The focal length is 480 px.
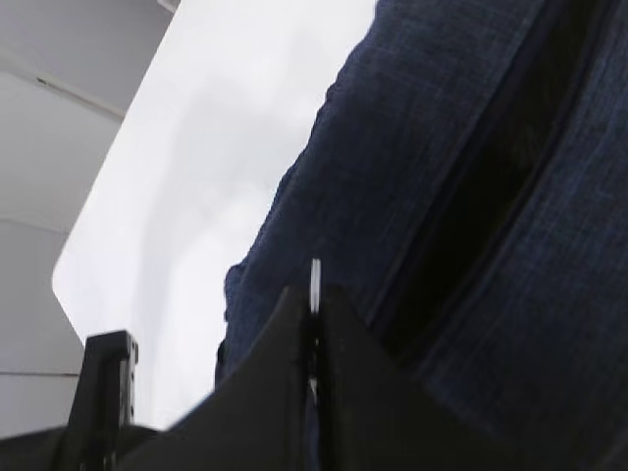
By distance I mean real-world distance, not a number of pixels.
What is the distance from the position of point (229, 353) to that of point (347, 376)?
11.3 cm

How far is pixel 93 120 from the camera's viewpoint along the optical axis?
4.292 ft

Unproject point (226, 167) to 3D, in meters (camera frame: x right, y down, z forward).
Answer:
(-0.104, -0.058, 0.556)

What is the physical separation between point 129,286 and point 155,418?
0.609ft

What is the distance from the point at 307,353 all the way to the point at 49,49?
1.368 meters

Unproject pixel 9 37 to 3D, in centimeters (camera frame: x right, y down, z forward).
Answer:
(-72.3, -42.4, 114.1)

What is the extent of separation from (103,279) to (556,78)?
654 mm

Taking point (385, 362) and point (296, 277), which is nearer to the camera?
point (385, 362)

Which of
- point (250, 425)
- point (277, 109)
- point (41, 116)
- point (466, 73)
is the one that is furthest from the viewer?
point (41, 116)

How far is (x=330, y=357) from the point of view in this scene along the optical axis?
0.086 metres

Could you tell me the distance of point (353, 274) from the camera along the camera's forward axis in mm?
179

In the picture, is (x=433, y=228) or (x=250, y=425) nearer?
(x=250, y=425)

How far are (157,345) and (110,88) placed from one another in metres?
1.001

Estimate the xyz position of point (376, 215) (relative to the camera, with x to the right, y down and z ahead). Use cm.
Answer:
(2.2, -0.1, 17.9)

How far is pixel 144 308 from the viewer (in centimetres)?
57.9

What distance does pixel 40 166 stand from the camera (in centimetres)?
132.2

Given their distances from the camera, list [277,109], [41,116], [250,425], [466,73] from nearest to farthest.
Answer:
[250,425] → [466,73] → [277,109] → [41,116]

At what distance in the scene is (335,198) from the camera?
183 mm

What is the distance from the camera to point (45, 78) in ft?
3.932

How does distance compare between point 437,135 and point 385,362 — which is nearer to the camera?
point 385,362

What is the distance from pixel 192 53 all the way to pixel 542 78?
61.4 centimetres

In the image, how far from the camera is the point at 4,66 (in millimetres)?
1133

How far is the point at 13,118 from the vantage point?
3.988 ft
